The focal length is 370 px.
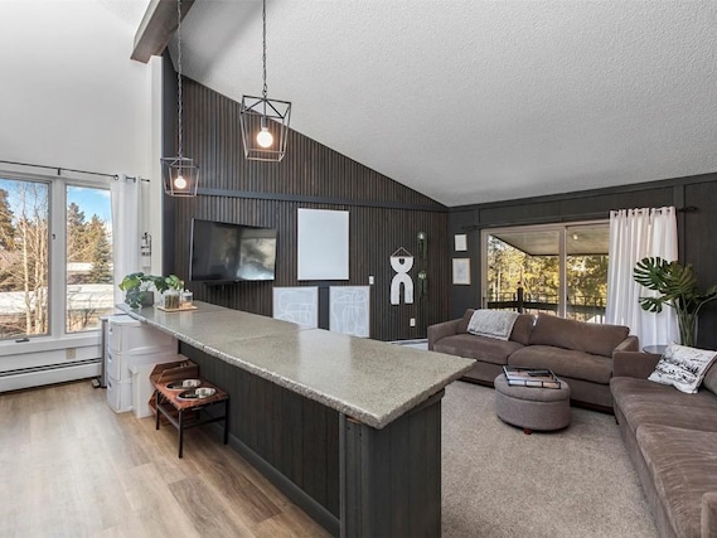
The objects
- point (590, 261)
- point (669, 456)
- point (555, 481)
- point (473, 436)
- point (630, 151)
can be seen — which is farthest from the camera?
point (590, 261)

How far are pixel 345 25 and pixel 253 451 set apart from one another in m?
3.73

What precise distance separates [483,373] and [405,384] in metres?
3.36

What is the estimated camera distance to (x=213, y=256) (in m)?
4.72

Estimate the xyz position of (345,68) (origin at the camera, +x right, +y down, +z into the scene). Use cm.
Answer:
(-13, -220, 411)

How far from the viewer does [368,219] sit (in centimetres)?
615

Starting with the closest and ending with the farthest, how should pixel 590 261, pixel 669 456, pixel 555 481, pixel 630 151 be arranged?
pixel 669 456
pixel 555 481
pixel 630 151
pixel 590 261

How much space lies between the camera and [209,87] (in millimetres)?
5147

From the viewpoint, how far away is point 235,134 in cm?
532

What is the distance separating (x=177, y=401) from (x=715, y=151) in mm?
5454

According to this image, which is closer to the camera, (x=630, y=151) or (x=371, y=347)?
(x=371, y=347)

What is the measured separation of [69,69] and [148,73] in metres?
0.79

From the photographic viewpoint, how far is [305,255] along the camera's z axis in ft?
18.7

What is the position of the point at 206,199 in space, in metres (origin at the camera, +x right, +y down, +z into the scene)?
(-2.04, -0.93, 5.10)

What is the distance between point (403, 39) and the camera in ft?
11.4

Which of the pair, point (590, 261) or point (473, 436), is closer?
point (473, 436)

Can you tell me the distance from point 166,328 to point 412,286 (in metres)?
4.44

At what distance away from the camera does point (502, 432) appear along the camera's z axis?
10.3ft

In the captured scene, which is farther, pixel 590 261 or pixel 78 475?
pixel 590 261

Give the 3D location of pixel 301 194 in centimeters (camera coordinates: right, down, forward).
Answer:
(-85, -112, 568)

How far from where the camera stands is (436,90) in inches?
155

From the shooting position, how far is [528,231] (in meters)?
5.76

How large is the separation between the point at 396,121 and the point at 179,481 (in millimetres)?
4262
